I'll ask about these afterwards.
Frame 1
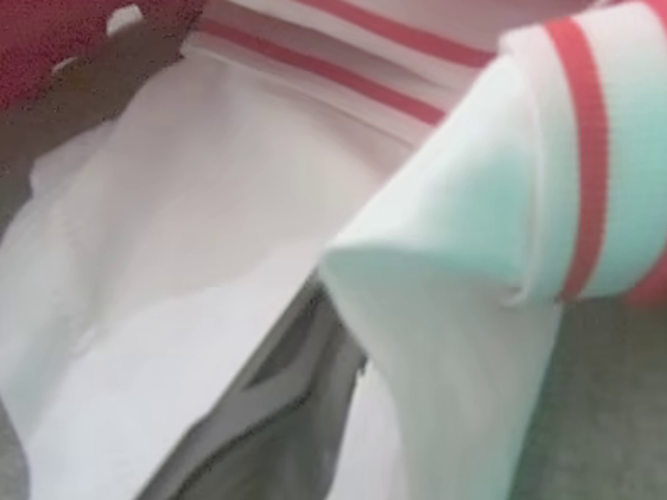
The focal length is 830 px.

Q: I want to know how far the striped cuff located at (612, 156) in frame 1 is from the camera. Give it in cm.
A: 8.6 cm.
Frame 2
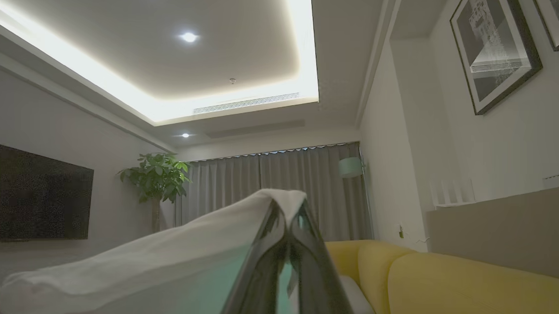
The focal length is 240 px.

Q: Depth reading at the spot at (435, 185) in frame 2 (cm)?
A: 145.3 cm.
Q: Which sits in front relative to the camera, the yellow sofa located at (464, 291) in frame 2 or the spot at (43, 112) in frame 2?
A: The yellow sofa located at (464, 291) in frame 2.
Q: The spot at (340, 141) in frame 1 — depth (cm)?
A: 14.4 cm.
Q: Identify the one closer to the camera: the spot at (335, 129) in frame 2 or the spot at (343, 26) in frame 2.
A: The spot at (343, 26) in frame 2.
